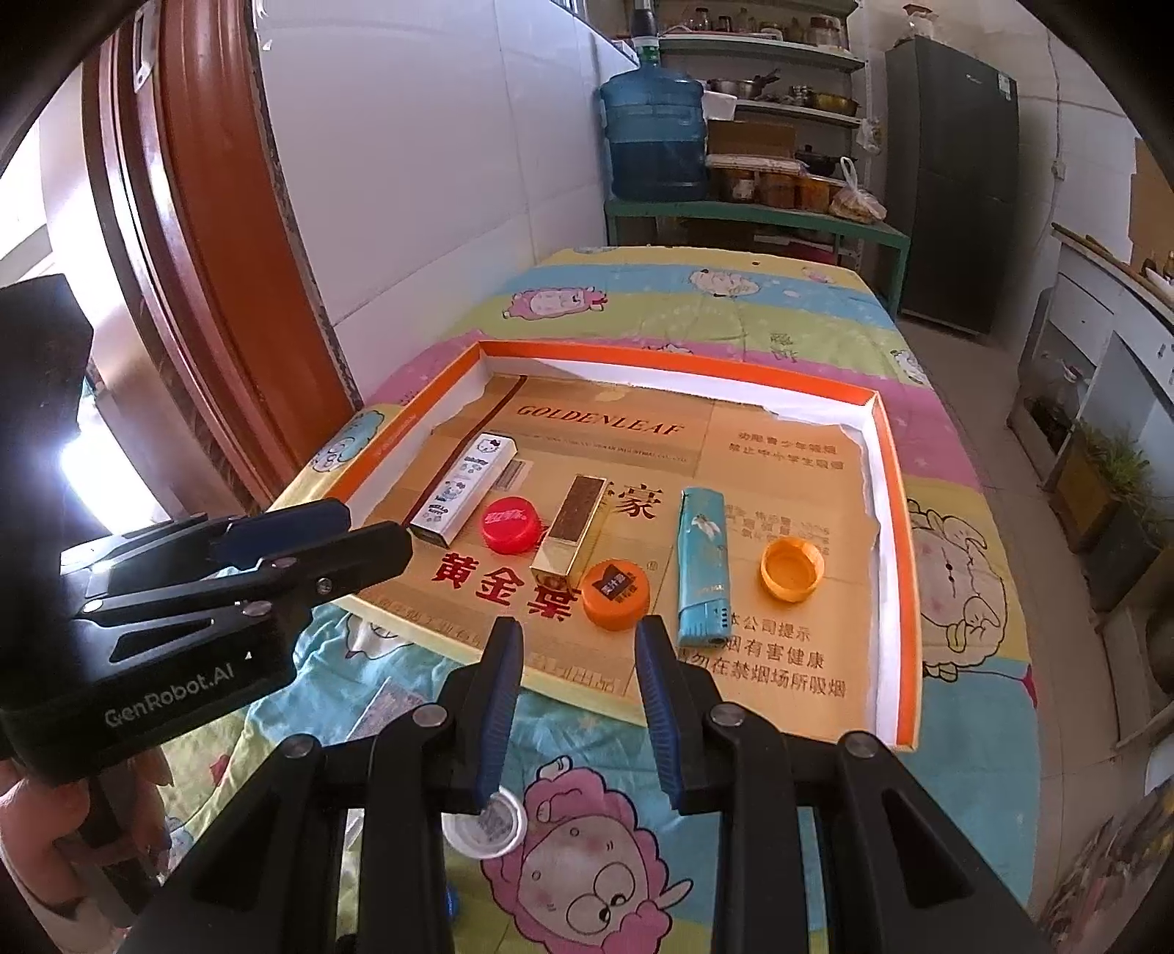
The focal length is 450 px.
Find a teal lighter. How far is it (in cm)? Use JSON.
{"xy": [703, 566], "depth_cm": 19.1}
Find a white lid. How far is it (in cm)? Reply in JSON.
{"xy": [486, 826], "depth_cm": 13.7}
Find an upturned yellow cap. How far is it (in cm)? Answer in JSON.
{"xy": [791, 569], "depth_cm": 19.1}
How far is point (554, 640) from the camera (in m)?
0.190
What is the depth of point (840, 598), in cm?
18.4
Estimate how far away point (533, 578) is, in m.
0.213
